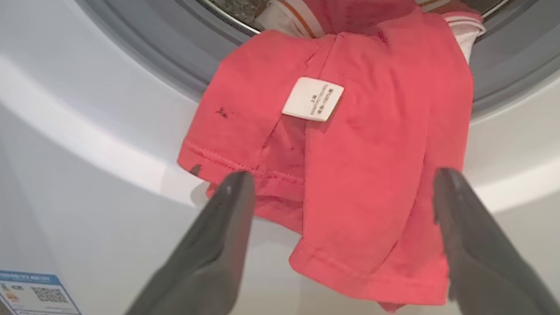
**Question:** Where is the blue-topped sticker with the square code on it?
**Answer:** On the machine's white front

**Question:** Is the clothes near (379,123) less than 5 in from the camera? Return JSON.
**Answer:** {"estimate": false}

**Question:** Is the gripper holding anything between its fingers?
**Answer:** No, its fingers are open

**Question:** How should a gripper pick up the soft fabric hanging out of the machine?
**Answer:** Pinch a fold and pull gently

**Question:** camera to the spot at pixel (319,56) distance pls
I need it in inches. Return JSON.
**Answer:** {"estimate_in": 11.1}

